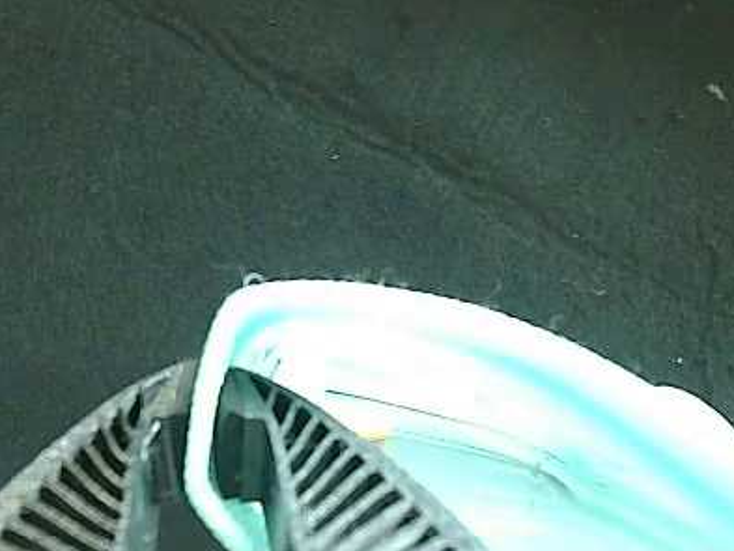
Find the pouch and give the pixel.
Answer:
(475, 363)

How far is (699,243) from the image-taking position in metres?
0.24

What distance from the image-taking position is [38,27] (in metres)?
0.24

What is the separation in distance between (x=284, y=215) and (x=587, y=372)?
8.7 cm

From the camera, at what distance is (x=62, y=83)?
23.1cm

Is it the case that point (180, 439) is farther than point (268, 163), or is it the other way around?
point (268, 163)

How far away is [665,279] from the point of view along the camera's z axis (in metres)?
0.23

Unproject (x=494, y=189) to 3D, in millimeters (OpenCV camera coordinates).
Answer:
(35, -24, 237)

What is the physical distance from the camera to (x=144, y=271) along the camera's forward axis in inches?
8.47

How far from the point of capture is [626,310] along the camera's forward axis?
23.0 centimetres

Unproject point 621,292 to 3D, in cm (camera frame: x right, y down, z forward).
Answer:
(6.8, 0.5, 23.1)

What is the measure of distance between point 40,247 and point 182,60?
2.61 inches

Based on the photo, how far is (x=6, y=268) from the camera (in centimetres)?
21.2

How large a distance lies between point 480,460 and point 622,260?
0.240 feet

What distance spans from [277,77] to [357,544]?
166 millimetres

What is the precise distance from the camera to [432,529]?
0.10m

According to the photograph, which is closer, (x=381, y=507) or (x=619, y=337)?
(x=381, y=507)
